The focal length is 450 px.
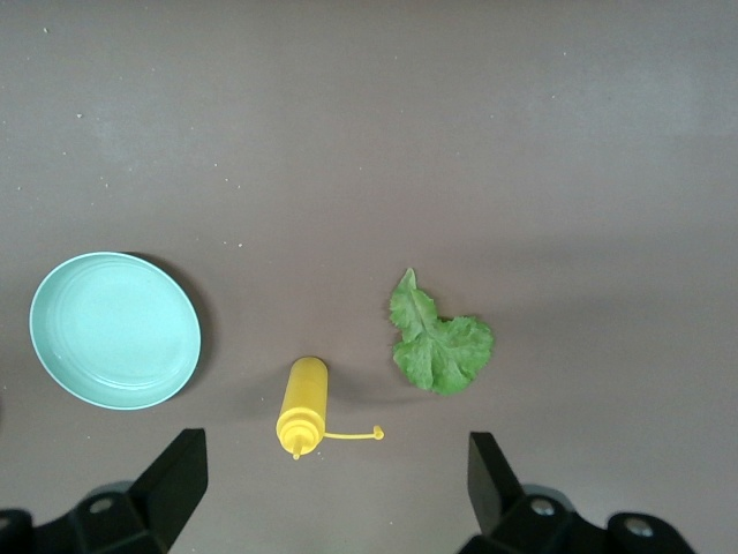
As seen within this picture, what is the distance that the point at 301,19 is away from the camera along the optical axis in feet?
1.56

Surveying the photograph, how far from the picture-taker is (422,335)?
0.55m

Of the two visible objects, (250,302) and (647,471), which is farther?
(647,471)

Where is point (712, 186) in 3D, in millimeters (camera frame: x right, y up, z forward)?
(409, 111, 532)

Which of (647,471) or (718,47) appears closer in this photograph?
(718,47)

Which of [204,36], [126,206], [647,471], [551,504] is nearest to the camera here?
[551,504]

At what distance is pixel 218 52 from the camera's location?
482 millimetres

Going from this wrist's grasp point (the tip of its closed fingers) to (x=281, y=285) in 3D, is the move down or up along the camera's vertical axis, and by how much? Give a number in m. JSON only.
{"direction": "up", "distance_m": 0.052}

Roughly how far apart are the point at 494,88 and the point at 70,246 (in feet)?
1.73

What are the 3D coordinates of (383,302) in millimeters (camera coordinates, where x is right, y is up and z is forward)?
(14, -30, 553)

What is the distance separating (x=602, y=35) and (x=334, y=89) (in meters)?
0.30

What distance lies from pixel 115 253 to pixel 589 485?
68.8cm

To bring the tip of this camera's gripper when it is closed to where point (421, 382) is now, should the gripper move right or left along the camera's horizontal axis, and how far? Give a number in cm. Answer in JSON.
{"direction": "right", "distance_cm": 7.3}

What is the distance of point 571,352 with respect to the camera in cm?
57.6

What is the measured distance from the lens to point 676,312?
56.7 centimetres

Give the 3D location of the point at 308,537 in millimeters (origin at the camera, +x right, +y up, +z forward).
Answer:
(-90, -368, 631)

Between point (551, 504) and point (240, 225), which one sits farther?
point (240, 225)

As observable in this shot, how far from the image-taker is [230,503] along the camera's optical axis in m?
0.61

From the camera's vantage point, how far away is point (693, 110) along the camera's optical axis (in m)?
0.51

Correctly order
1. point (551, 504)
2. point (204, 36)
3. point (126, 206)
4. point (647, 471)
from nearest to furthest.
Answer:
point (551, 504) < point (204, 36) < point (126, 206) < point (647, 471)

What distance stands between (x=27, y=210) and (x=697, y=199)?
2.612 ft

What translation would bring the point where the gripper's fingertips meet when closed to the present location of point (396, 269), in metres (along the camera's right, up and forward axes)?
(0.040, 0.071, 0.380)

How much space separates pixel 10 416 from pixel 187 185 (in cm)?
39.0

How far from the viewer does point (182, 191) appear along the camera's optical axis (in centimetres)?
51.5

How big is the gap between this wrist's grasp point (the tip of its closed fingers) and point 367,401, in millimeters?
432

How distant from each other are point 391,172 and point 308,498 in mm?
452

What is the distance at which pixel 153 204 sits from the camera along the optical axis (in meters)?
0.52
